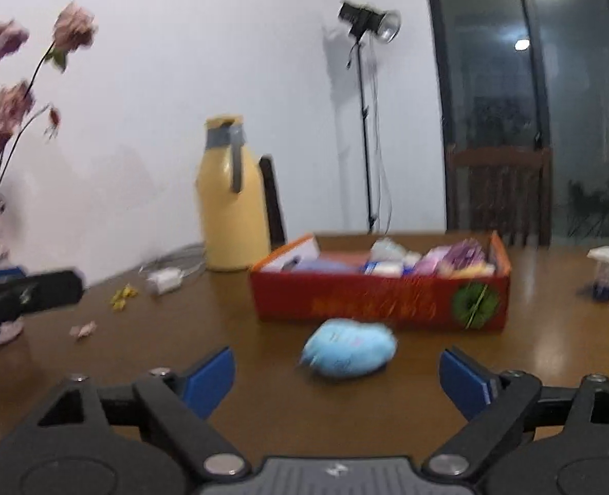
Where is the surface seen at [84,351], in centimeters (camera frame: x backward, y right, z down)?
(-45.6, -31.2, 14.0)

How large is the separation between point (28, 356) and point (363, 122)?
5.966 ft

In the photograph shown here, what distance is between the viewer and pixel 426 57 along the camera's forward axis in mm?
1846

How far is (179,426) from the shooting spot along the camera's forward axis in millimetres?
66

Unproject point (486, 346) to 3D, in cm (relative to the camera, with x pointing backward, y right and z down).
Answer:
(-36.8, 19.4, 10.6)

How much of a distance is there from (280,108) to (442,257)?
1.227 m

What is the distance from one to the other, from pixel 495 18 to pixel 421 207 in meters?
1.235

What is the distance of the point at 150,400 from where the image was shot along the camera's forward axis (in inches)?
2.96

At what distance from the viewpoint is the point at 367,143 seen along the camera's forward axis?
1931 millimetres

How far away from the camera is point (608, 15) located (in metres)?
1.359

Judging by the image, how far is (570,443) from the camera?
0.163ft

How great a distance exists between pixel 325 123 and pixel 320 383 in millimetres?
1844

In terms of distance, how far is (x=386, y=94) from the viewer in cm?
197.9

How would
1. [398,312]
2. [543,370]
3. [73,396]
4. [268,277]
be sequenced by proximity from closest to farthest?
[73,396] → [543,370] → [398,312] → [268,277]

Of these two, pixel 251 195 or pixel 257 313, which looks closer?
pixel 257 313

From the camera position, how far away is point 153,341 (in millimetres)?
475

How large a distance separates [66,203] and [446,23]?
6.930 feet

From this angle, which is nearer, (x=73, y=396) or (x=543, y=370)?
(x=73, y=396)

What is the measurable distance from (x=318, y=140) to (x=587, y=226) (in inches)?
64.49

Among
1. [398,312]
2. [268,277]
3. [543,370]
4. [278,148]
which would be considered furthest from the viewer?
[278,148]

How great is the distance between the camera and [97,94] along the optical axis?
2.490 feet

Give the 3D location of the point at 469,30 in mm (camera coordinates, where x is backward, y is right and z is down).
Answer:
(-1792, 915, -1267)
